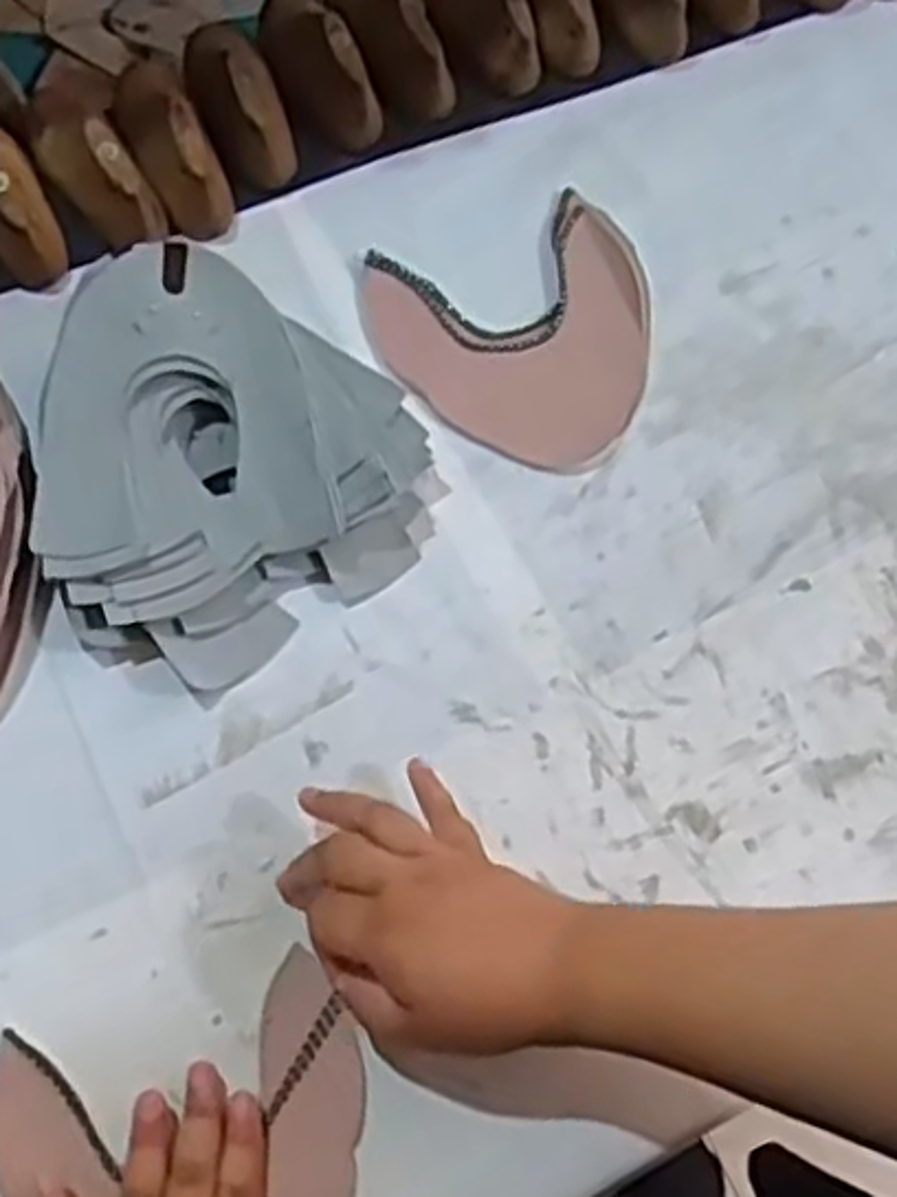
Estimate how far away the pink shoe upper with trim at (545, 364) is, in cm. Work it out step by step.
Edges: (358, 313), (651, 313)
Physical span ≈ 17.4 cm
Apparent span = 651 − 358 = 293 px
Focal length ≈ 1280 px
Depth = focal length × physical span / apparent span = 1280 × 17.4 / 293 = 76.0 cm
